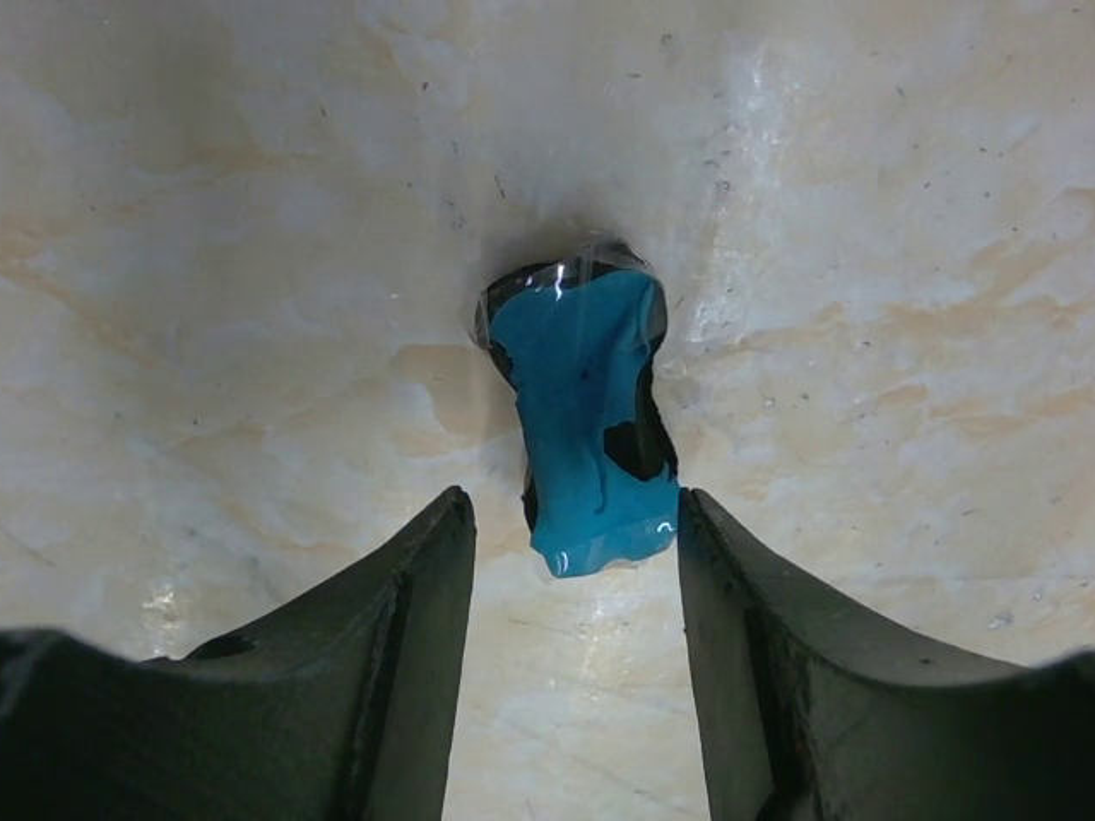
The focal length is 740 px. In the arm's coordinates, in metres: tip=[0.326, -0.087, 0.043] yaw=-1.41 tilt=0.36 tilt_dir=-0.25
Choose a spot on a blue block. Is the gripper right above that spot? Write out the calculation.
Blue block: at (587, 411)
Spot straight below the gripper: (572, 496)
Gap right in the image ≈ 0.003 m
Gap up in the image ≈ 0.019 m
Image right, in the arm's axes = (cos(yaw), sin(yaw)) = (cos(-1.41), sin(-1.41)) = (0.160, -0.987)
Image up, in the arm's axes = (-sin(yaw), cos(yaw)) = (0.987, 0.160)
Move = gap right × image right + gap up × image up = 0.003 × (0.160, -0.987) + 0.019 × (0.987, 0.160) = (0.019, 0.000) m
New position = tip + move = (0.326, -0.087) + (0.019, 0.000) = (0.345, -0.087) m
Length of the move = √(0.019² + 0.000²) = 0.019 m
Lined up (within 0.02 m)? 0.019 < 0.02, so yes
